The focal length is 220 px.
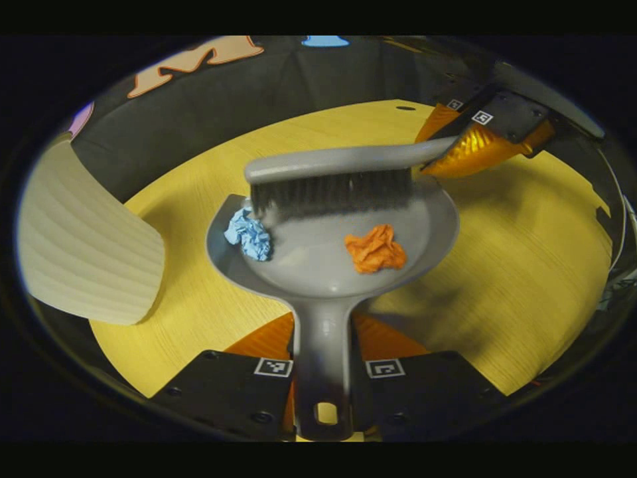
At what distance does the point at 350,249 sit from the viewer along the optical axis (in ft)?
0.574

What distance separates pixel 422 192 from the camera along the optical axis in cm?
18.0

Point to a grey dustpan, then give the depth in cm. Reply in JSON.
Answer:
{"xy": [330, 265], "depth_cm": 17.4}

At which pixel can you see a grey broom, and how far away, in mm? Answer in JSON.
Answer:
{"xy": [338, 162], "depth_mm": 130}

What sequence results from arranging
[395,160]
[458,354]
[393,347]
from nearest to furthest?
1. [458,354]
2. [393,347]
3. [395,160]

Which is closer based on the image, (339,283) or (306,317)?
(306,317)

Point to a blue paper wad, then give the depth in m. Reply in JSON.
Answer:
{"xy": [249, 234], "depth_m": 0.185}

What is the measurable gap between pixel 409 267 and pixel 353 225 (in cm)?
6.7

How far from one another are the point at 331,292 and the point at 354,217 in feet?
0.269

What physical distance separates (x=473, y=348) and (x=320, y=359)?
4.93 inches

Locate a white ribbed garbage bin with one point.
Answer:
(84, 246)

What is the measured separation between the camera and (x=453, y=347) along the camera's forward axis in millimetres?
117

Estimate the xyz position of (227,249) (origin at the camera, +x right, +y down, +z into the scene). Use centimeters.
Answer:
(-8.2, 1.1, 17.6)

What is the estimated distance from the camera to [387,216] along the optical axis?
186mm

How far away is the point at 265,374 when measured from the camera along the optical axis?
0.208 feet

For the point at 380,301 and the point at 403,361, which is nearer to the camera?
the point at 403,361

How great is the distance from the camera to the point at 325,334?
0.107 metres

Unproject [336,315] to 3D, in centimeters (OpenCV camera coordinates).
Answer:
(1.0, 5.1, 11.5)

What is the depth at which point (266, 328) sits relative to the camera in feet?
0.364

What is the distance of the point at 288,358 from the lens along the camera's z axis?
0.273 feet

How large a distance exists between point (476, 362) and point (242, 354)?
0.555ft

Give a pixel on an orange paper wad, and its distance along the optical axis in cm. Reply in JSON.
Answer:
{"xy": [375, 248], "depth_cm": 16.4}
